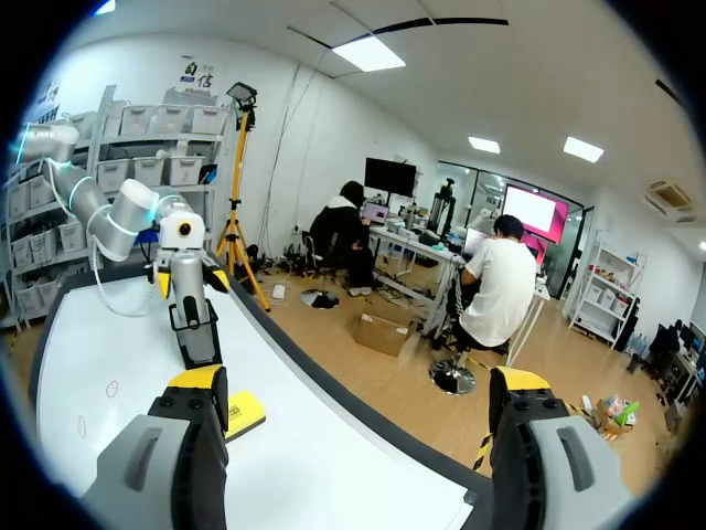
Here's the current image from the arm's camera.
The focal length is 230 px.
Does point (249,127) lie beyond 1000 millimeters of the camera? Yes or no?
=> Yes
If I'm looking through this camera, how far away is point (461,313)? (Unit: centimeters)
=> That's 124.3 centimeters.
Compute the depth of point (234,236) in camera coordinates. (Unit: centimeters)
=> 173.4 centimeters or so.
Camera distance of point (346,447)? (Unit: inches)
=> Its depth is about 9.8 inches.
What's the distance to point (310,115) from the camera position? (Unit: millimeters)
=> 2507 millimeters from the camera.
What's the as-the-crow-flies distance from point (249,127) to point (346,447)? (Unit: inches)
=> 85.4 inches
